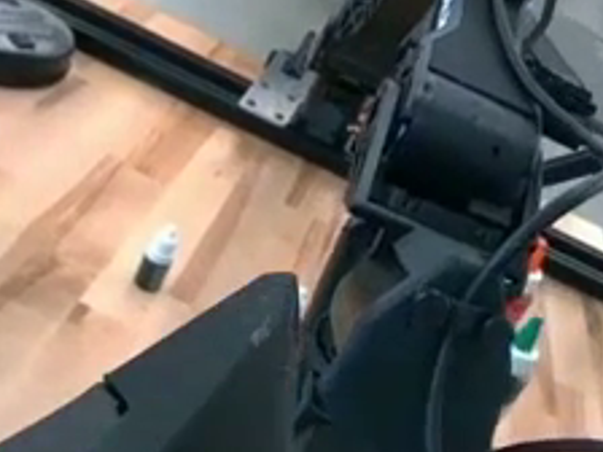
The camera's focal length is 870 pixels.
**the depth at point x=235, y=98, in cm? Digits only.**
85.3

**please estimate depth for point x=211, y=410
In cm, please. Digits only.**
7.2

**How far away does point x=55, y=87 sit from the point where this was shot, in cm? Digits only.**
76.9

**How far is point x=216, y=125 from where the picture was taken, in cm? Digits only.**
81.7

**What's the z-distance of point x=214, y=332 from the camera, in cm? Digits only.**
8.9

